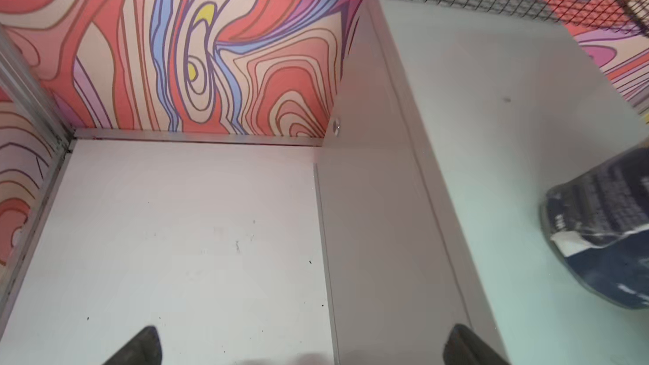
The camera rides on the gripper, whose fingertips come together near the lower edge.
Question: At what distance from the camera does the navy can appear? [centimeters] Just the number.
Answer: 13.8

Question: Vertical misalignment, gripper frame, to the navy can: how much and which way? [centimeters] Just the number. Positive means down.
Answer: -0.8

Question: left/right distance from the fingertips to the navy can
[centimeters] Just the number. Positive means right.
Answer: +15.6

